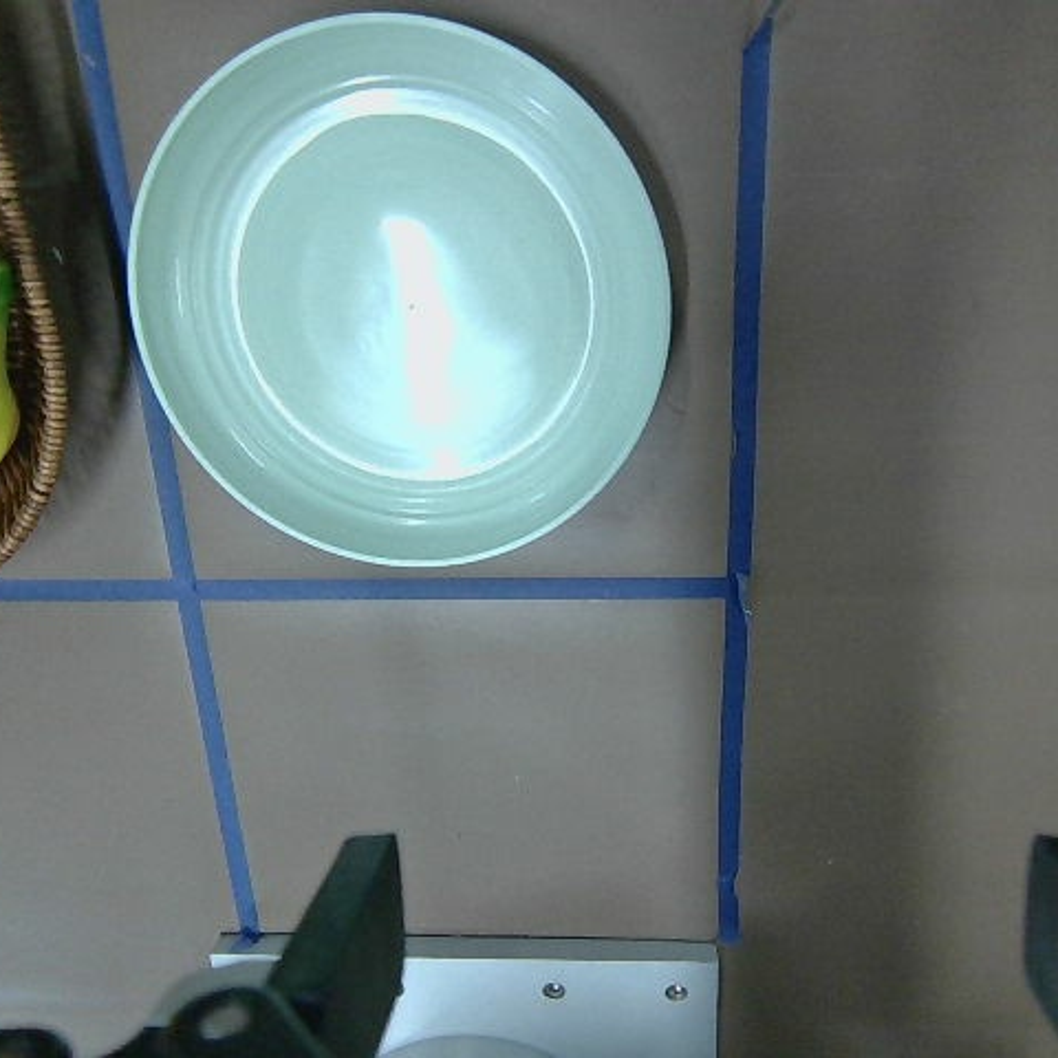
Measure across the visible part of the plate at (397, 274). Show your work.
Real span ≈ 19.4 cm
Edges: (131, 289), (668, 289)
Span in the image = 668 - 131 = 537 px
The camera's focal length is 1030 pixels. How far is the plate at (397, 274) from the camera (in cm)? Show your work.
Depth = focal length * real span / span in the image = 1030 * 19.4 / 537 = 37.2 cm
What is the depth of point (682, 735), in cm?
46.2
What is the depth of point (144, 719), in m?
0.47
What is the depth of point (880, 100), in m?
0.36
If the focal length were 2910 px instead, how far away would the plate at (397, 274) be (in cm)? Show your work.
Depth = focal length * real span / span in the image = 2910 * 19.4 / 537 = 105.1 cm
